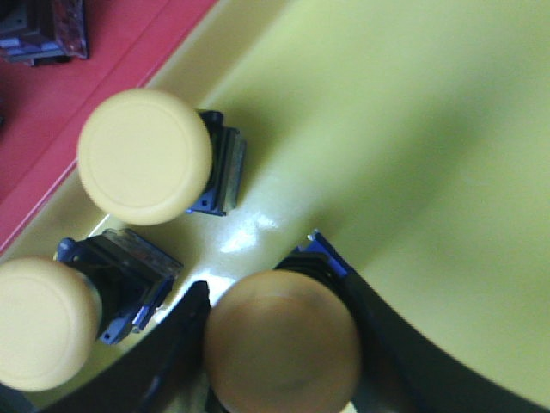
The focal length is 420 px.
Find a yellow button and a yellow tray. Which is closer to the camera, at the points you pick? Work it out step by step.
Yellow button: at (282, 344), depth ≈ 8.9 cm
Yellow tray: at (412, 128), depth ≈ 18.1 cm
Compare the depths: 8.9 < 18.1
Closer: yellow button
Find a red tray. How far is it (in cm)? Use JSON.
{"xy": [104, 61], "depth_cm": 19.6}
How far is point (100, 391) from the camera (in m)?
0.067
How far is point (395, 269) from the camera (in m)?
0.181
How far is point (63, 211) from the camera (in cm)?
18.2
